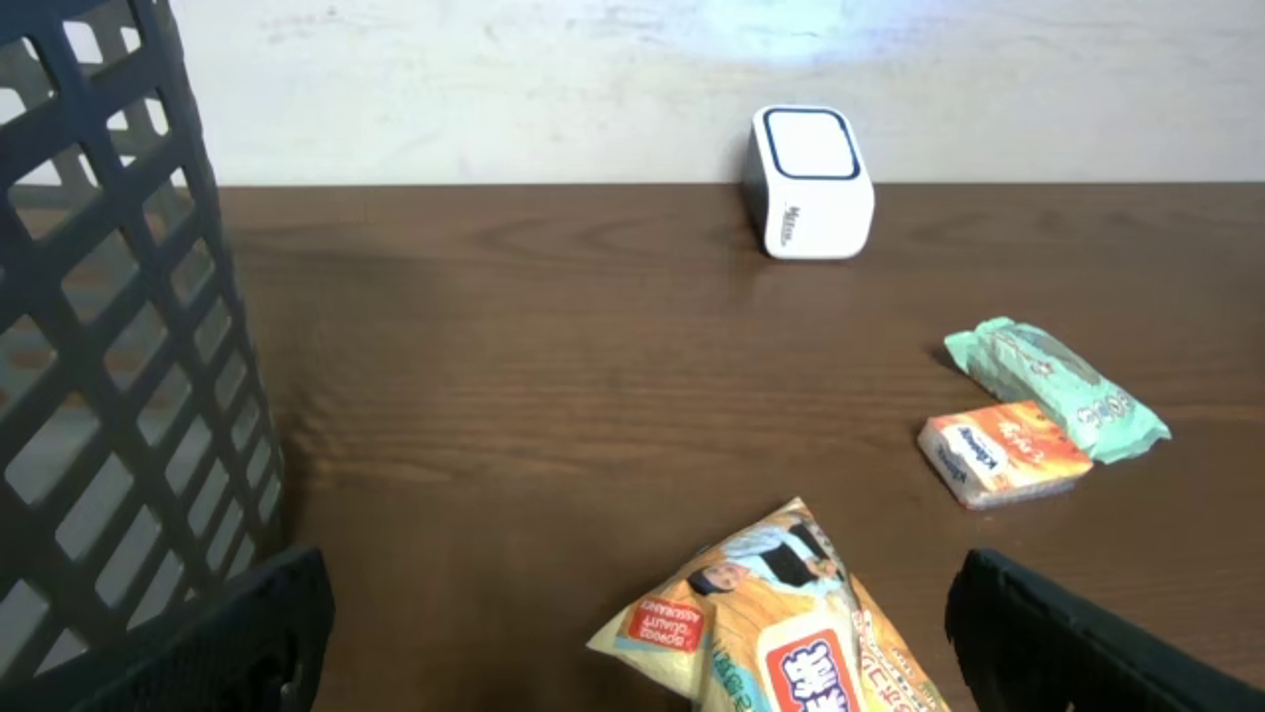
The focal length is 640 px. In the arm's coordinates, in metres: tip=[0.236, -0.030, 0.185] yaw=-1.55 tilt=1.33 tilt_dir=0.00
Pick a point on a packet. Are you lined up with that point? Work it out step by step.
Packet: pixel (761, 633)
Where the gripper would land if lowered straight down: below the image
Gap right in the image ≈ 0.056 m
Gap up in the image ≈ 0.064 m
Image right, in the arm's axes = (cos(yaw), sin(yaw)) = (cos(-1.55), sin(-1.55)) = (0.021, -1.000)
Image up, in the arm's axes = (-sin(yaw), cos(yaw)) = (1.000, 0.021)
Move = gap right × image right + gap up × image up = 0.056 × (0.021, -1.000) + 0.064 × (1.000, 0.021) = (0.065, -0.055) m
New position = tip + move = (0.236, -0.030) + (0.065, -0.055) = (0.301, -0.085) m
Length of the move = √(0.065² + (-0.055)²) = 0.085 m
Lined up (within 0.02 m)? 0.085 ≥ 0.02, so no
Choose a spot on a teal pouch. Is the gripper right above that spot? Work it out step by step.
Teal pouch: pixel (1009, 355)
Where the gripper would land if lowered straight down: below the image
Gap right in the image ≈ 0.250 m
Gap up in the image ≈ 0.264 m
Image right, in the arm's axes = (cos(yaw), sin(yaw)) = (cos(-1.55), sin(-1.55)) = (0.021, -1.000)
Image up, in the arm's axes = (-sin(yaw), cos(yaw)) = (1.000, 0.021)
Move = gap right × image right + gap up × image up = 0.250 × (0.021, -1.000) + 0.264 × (1.000, 0.021) = (0.269, -0.244) m
New position = tip + move = (0.236, -0.030) + (0.269, -0.244) = (0.505, -0.274) m
Length of the move = √(0.269² + (-0.244)²) = 0.363 m
Lined up (within 0.02 m)? 0.363 ≥ 0.02, so no
